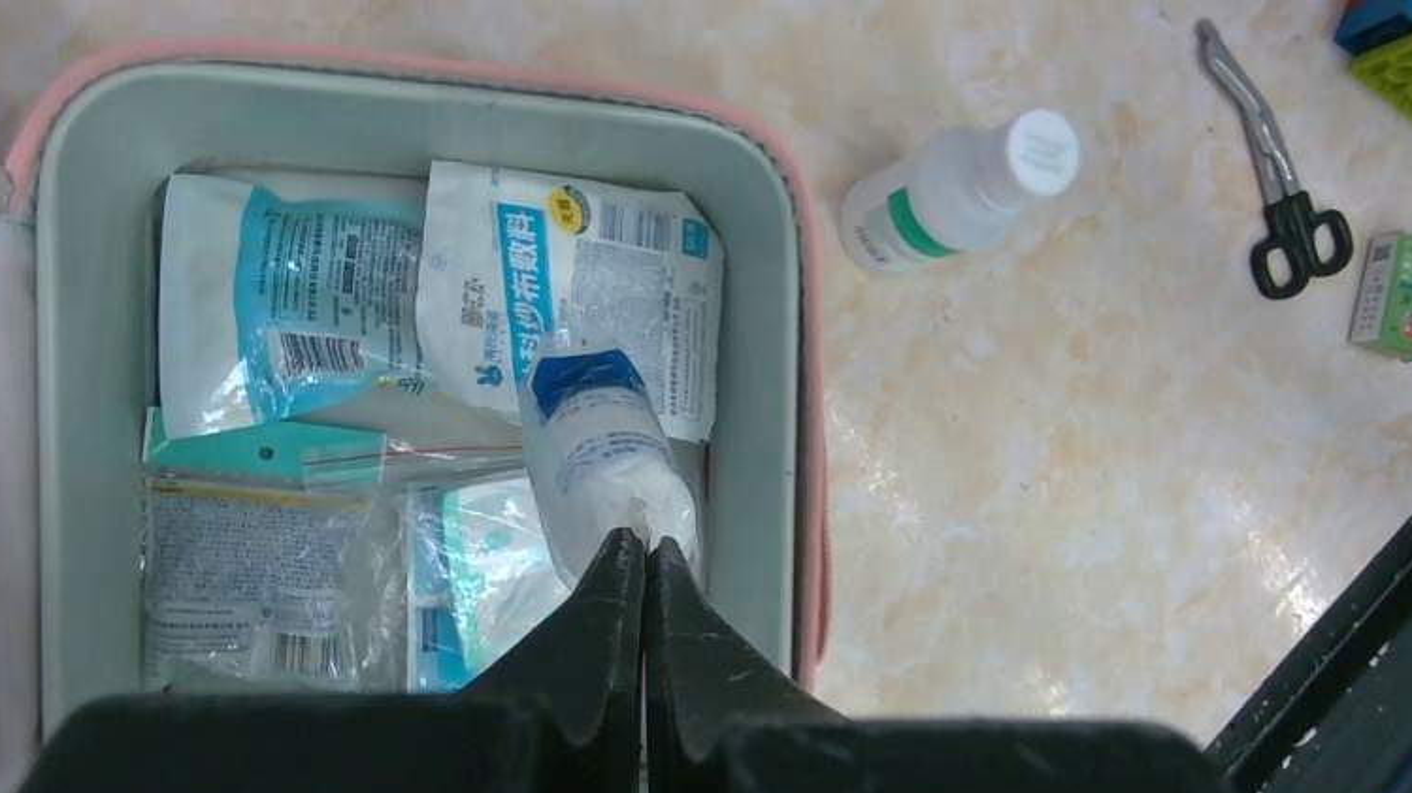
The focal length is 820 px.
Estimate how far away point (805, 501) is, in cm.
26.4
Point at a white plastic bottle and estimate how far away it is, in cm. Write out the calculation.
Position in the image: (935, 206)
Opposite edges: (844, 248), (1074, 133)
Apparent size = √((1074 - 844)² + (248 - 133)²) = 257 px
Actual size ≈ 10.1 cm
Depth = focal length · actual size / apparent size = 820 · 10.1 / 257 = 32.2 cm
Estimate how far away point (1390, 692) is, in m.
0.438
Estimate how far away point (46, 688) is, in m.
0.217
